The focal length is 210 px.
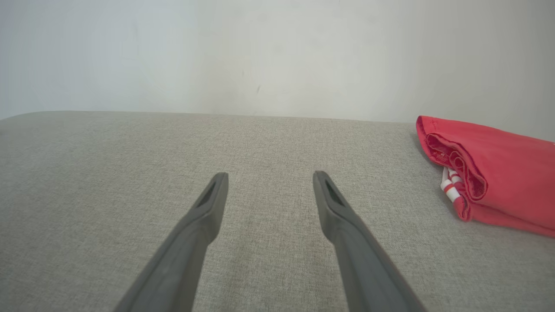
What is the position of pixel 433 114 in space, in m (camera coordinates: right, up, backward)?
(0.336, 0.124, -0.449)

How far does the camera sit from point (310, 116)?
496 mm

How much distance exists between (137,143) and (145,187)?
10.0 centimetres

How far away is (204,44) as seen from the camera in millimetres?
444

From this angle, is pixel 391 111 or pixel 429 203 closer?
pixel 429 203

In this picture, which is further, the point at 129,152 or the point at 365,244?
the point at 129,152

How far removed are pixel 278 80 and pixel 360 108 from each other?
0.630ft

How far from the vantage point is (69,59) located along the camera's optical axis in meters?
0.505

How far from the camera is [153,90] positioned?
520mm

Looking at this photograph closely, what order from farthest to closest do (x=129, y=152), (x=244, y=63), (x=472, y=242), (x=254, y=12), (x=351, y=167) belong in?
(x=244, y=63) → (x=254, y=12) → (x=129, y=152) → (x=351, y=167) → (x=472, y=242)

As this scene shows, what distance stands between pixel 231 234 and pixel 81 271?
105 millimetres

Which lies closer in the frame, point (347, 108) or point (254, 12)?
point (254, 12)

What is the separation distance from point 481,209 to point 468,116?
1.308 ft

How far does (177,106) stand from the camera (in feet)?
1.752

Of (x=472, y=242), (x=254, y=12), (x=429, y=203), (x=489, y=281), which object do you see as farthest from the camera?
(x=254, y=12)

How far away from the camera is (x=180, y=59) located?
468 millimetres

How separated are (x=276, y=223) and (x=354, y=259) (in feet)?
0.341

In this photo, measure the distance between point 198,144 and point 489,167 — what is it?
0.960 feet

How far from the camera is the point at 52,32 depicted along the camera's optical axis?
473mm

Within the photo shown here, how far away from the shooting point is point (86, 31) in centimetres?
46.2

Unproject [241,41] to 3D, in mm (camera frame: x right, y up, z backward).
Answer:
(-73, 267, -430)

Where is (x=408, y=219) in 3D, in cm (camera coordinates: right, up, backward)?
(10.7, -3.9, -17.2)

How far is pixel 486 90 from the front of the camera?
1.327 feet
